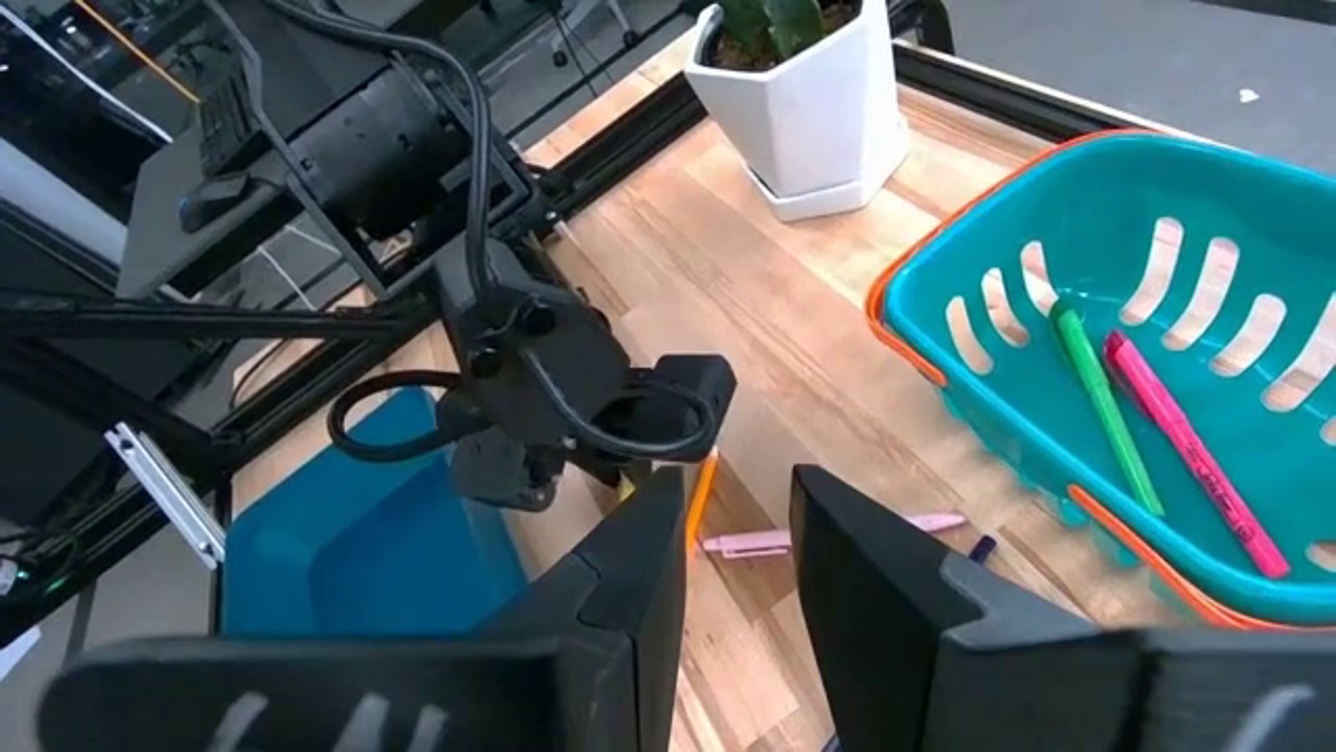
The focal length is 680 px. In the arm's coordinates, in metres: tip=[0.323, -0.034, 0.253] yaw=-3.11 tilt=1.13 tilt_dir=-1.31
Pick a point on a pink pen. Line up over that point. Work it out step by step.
Pink pen: at (1130, 366)
Spot straight below the gripper: below the picture
Gap right in the picture ~ 0.131 m
Gap up in the picture ~ 0.176 m
Picture right, in the arm's axes = (cos(yaw), sin(yaw)) = (cos(-3.11), sin(-3.11)) = (-1.000, -0.032)
Picture up, in the arm's axes = (-sin(yaw), cos(yaw)) = (0.032, -1.000)
Move = gap right * picture right + gap up * picture up = 0.131 * (-1.000, -0.032) + 0.176 * (0.032, -1.000) = (-0.125, -0.180) m
New position = tip + move = (0.323, -0.034) + (-0.125, -0.180) = (0.198, -0.214) m
Length of the move = sqrt((-0.125)**2 + (-0.180)**2) = 0.219 m
Already lined up (within 0.02 m)? 0.219 >= 0.02, so no
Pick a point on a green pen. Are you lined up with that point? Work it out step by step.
Green pen: at (1074, 343)
Spot straight below the gripper: below the picture
Gap right in the picture ~ 0.111 m
Gap up in the picture ~ 0.200 m
Picture right, in the arm's axes = (cos(yaw), sin(yaw)) = (cos(-3.11), sin(-3.11)) = (-1.000, -0.032)
Picture up, in the arm's axes = (-sin(yaw), cos(yaw)) = (0.032, -1.000)
Move = gap right * picture right + gap up * picture up = 0.111 * (-1.000, -0.032) + 0.200 * (0.032, -1.000) = (-0.105, -0.204) m
New position = tip + move = (0.323, -0.034) + (-0.105, -0.204) = (0.218, -0.238) m
Length of the move = sqrt((-0.105)**2 + (-0.204)**2) = 0.229 m
Lined up (within 0.02 m)? 0.229 >= 0.02, so no
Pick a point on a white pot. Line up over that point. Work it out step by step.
White pot: at (808, 118)
Spot straight below the gripper: below the picture
Gap right in the picture ~ 0.011 m
Gap up in the picture ~ 0.374 m
Picture right, in the arm's axes = (cos(yaw), sin(yaw)) = (cos(-3.11), sin(-3.11)) = (-1.000, -0.032)
Picture up, in the arm's axes = (-sin(yaw), cos(yaw)) = (0.032, -1.000)
Move = gap right * picture right + gap up * picture up = 0.011 * (-1.000, -0.032) + 0.374 * (0.032, -1.000) = (0.001, -0.374) m
New position = tip + move = (0.323, -0.034) + (0.001, -0.374) = (0.324, -0.408) m
Length of the move = sqrt(0.001**2 + (-0.374)**2) = 0.374 m
Already lined up (within 0.02 m)? 0.374 >= 0.02, so no
